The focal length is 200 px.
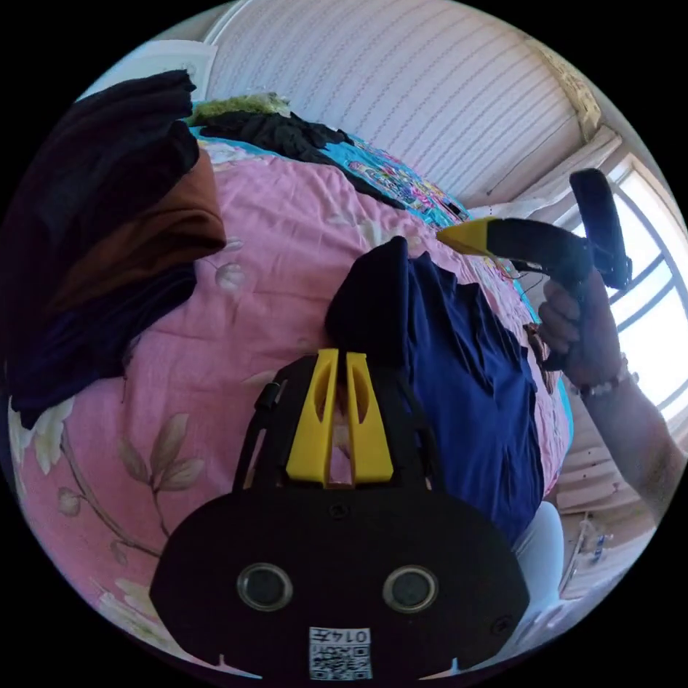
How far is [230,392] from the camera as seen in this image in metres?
0.14

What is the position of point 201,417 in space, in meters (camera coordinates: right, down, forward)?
(-0.101, 0.051, 0.119)

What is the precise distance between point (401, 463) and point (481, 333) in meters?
0.40

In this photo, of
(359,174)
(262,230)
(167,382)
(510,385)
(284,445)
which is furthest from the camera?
(359,174)

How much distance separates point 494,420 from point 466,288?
0.954 ft

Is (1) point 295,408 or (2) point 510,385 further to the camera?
(2) point 510,385

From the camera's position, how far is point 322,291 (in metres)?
0.21

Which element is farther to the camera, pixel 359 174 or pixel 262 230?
pixel 359 174

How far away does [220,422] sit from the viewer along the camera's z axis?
0.12m

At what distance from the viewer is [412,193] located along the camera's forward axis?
0.72 m

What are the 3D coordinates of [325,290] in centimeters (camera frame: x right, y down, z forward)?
(-2.0, -5.8, 21.7)

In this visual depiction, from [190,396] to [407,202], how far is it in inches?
31.02

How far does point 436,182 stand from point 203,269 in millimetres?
2067

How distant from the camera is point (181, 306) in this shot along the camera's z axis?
143 millimetres

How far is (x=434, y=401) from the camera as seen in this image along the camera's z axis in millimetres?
218

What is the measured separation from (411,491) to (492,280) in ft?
2.87

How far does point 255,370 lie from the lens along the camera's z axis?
0.15 m

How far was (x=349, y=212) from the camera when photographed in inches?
12.75

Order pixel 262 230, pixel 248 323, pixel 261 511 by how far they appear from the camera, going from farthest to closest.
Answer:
1. pixel 262 230
2. pixel 248 323
3. pixel 261 511

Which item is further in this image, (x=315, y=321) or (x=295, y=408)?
(x=315, y=321)

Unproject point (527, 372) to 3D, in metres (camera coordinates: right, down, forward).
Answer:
(0.507, 0.075, 0.426)

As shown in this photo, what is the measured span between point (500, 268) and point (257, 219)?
4.279 ft

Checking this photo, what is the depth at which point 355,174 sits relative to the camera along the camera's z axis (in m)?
0.50
